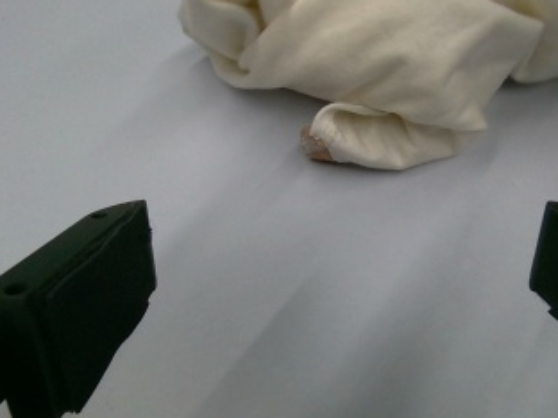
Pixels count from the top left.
**What's the 3D distance point (505, 59) to point (238, 404)?**
About 0.154 m

**how far is it point (228, 297) to point (101, 331)**
About 0.067 m

**How far is point (238, 404) from where the picture was taken?**
About 0.122 m

**I'm trying to figure out if point (301, 290) or point (81, 192) is closer to the camera. Which?**
Point (301, 290)

**Determine the additional camera distance of point (228, 297) over point (101, 331).**
About 0.065 m

**Quick check: how far is point (301, 290) from point (81, 192)?**
About 0.101 m

**Tell me the distance from the camera to point (263, 50).**
About 0.140 m

**In this picture, how far from the camera is point (505, 59)?**
About 0.139 m

